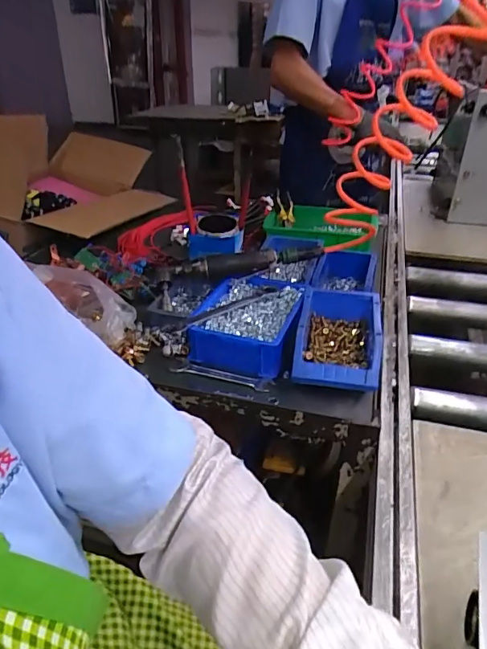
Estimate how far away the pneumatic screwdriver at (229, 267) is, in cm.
80.1
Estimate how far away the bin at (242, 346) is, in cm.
74.6
